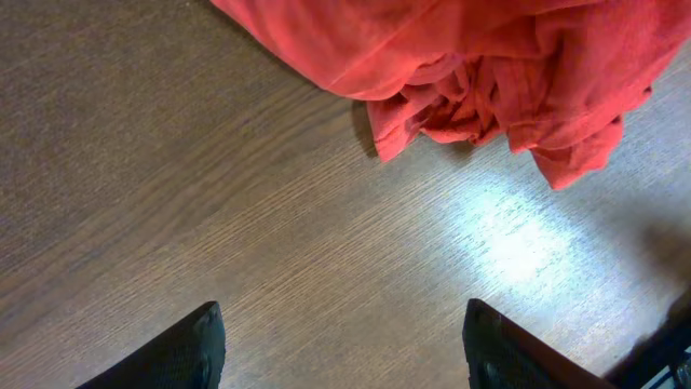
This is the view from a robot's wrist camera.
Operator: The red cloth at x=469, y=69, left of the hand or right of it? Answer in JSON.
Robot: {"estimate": "right"}
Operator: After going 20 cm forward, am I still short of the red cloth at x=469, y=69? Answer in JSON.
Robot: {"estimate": false}
